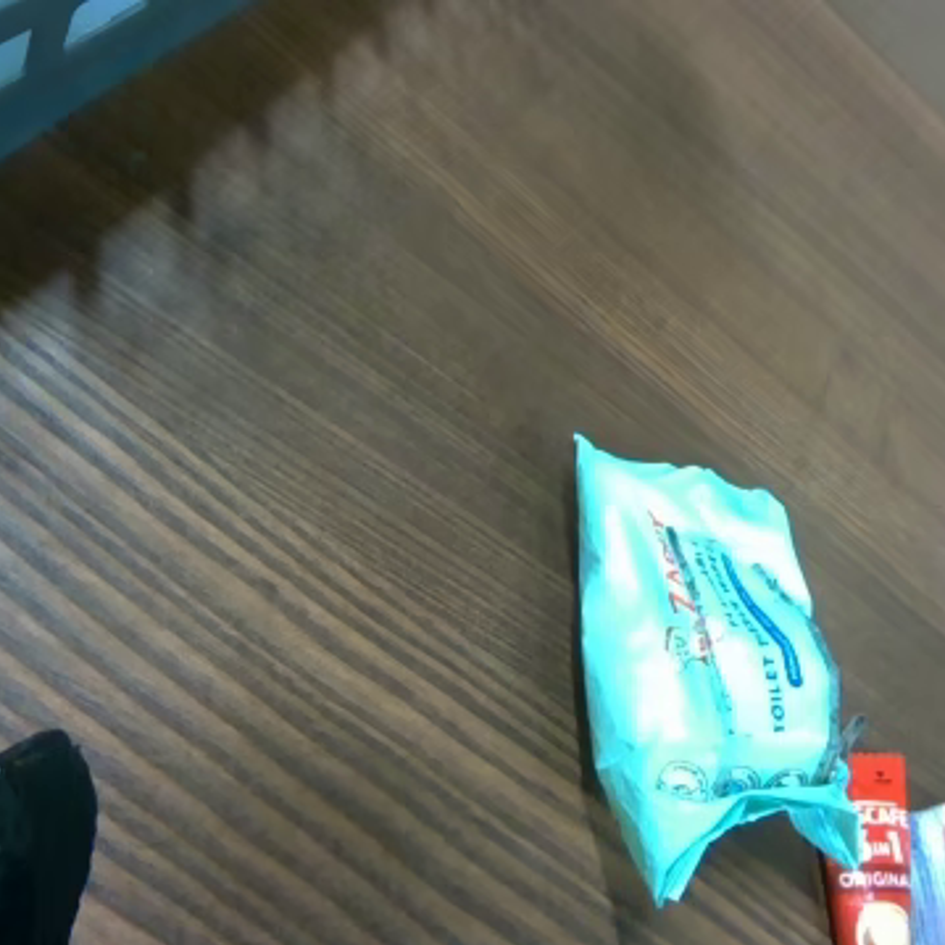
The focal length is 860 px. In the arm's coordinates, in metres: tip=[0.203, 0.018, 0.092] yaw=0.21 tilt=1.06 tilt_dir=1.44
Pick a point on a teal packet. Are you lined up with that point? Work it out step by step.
Teal packet: at (712, 672)
Going straight down, the gripper lands at: (294, 852)
Offset right in the picture ≈ 0.085 m
Offset up in the picture ≈ 0.042 m
Picture right, in the arm's axes = (cos(yaw), sin(yaw)) = (cos(0.21), sin(0.21)) = (0.978, 0.208)
Picture up, in the arm's axes = (-sin(yaw), cos(yaw)) = (-0.208, 0.978)
Move = offset right × picture right + offset up × picture up = 0.085 × (0.978, 0.208) + 0.042 × (-0.208, 0.978) = (0.074, 0.059) m
Target = tip + move = (0.203, 0.018) + (0.074, 0.059) = (0.277, 0.077) m
Distance to move = √(0.074² + 0.059²) = 0.095 m
Lined up (within 0.02 m)? 0.095 ≥ 0.02, so no
